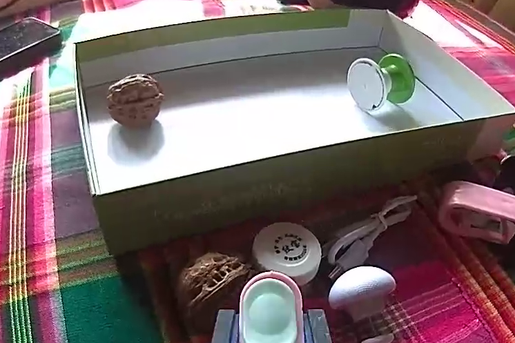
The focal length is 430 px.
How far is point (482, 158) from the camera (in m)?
0.246
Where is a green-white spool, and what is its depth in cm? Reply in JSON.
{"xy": [383, 82], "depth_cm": 24.0}
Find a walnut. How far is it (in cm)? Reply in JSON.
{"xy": [134, 99], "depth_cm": 21.6}
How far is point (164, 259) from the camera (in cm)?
17.6
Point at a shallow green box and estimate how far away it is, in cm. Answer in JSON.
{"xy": [241, 196], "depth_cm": 17.7}
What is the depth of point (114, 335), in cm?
15.1
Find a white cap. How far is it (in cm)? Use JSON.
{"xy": [286, 251], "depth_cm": 16.2}
